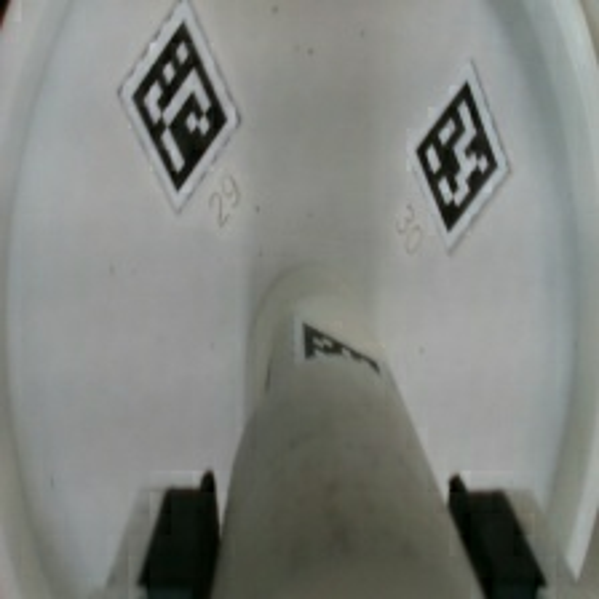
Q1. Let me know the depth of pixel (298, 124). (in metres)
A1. approx. 0.125 m

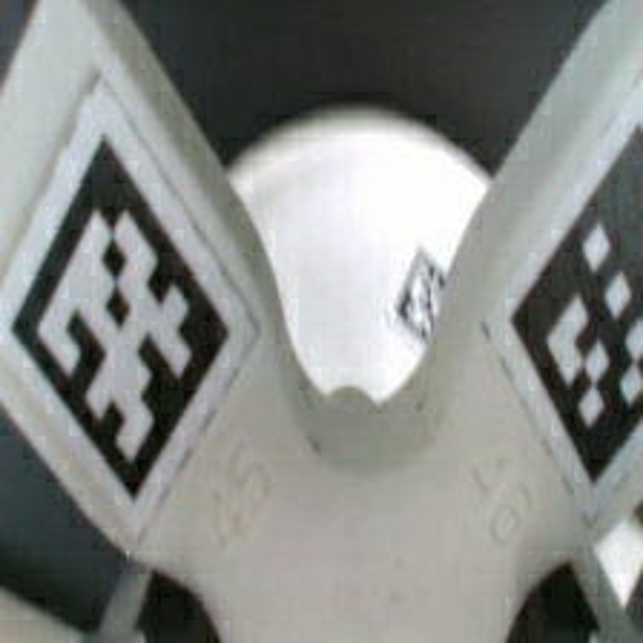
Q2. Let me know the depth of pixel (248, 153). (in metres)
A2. approx. 0.175 m

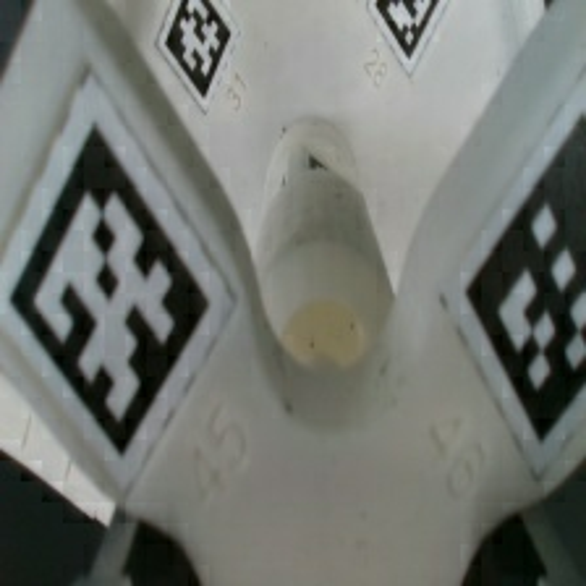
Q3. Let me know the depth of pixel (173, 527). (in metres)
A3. approx. 0.067 m

